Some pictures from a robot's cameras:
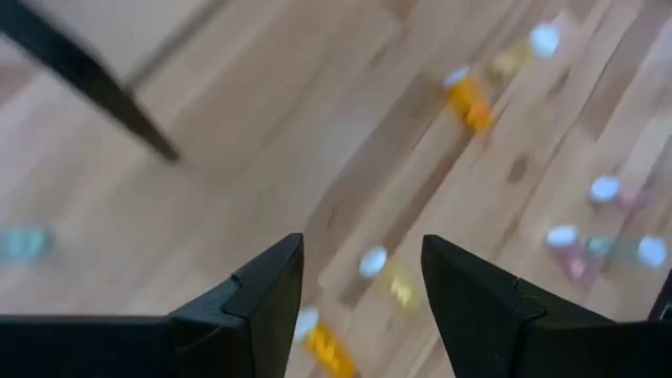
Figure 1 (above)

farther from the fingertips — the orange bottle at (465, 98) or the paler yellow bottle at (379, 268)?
The orange bottle.
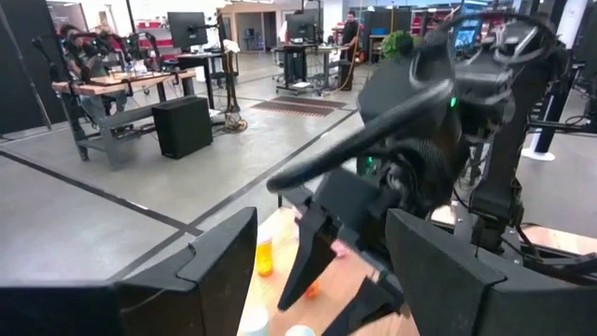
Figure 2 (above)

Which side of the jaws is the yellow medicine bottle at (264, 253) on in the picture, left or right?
Left.
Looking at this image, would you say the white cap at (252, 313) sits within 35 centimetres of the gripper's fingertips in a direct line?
Yep.
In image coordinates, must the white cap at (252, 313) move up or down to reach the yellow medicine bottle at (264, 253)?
Up.
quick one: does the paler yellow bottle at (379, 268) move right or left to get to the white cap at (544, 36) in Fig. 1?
Right.
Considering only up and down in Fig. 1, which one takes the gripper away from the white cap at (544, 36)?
Down.
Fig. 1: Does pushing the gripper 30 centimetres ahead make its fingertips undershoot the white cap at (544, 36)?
Nope.
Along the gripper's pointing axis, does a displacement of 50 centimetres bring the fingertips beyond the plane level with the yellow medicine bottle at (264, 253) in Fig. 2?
Yep.
